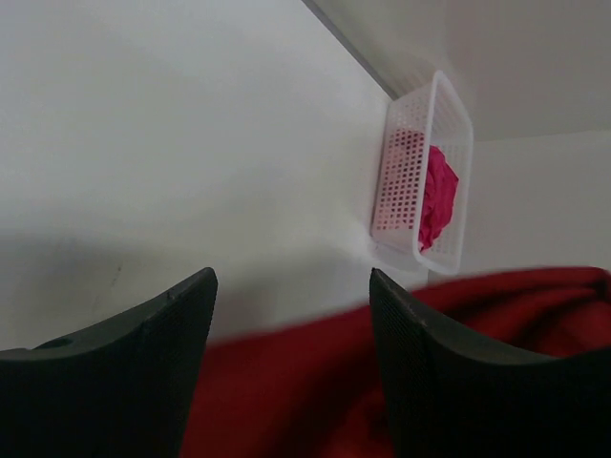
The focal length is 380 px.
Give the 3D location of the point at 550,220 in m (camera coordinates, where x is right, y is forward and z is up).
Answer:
(0.547, 0.829, 0.026)

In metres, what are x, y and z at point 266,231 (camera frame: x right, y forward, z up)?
(-0.049, 0.479, 0.001)

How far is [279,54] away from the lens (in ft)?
1.589

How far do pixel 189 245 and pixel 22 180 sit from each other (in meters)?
0.154

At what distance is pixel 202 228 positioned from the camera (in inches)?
15.76

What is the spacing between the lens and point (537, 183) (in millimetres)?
857

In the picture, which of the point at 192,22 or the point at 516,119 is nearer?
the point at 192,22

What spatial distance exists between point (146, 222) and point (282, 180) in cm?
19.7

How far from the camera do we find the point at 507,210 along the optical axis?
34.90 inches

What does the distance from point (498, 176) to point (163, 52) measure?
0.823 m

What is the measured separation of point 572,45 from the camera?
55.5 centimetres

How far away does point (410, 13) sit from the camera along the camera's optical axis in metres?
0.545

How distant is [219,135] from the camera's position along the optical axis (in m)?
0.413

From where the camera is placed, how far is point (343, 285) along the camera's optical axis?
2.066ft

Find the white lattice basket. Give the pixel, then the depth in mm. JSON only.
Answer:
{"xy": [406, 180], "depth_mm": 647}

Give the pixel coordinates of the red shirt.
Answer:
[315,390]

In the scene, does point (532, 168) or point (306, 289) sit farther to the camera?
point (532, 168)

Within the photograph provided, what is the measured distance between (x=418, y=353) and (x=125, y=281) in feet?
1.032

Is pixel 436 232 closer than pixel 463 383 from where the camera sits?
No
